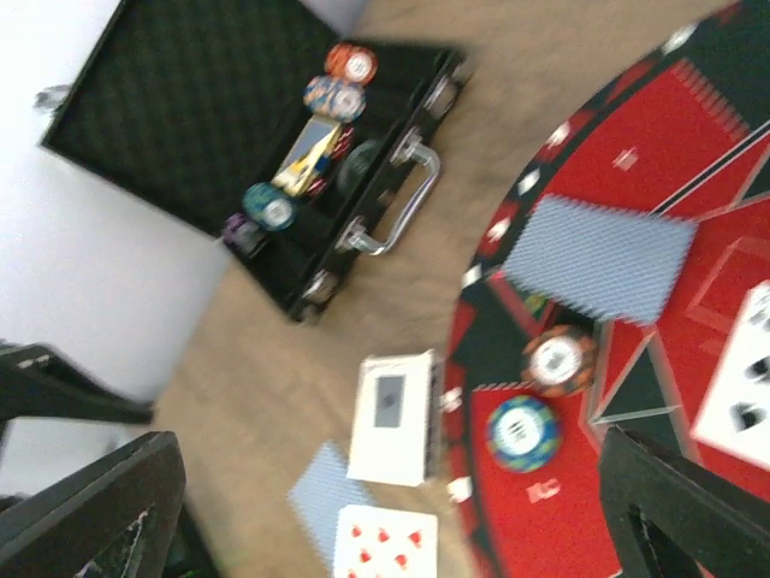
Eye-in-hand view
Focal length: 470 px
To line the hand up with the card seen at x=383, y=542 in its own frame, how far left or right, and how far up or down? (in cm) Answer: The alignment correction needed for the card seen at x=383, y=542 in the end effector's frame is 0.3 centimeters to the left and 23.4 centimeters down.
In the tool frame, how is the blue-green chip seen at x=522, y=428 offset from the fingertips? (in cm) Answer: Go 8.1 centimeters to the right, 12.4 centimeters down and 15.0 centimeters forward.
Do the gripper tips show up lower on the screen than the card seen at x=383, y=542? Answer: No.
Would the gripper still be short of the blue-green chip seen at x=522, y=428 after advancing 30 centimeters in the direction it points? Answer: No
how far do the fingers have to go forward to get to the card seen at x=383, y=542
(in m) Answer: About 0.154 meters, forward only.
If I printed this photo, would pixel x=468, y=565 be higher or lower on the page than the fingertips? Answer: Pixel x=468, y=565 is lower in the photo.
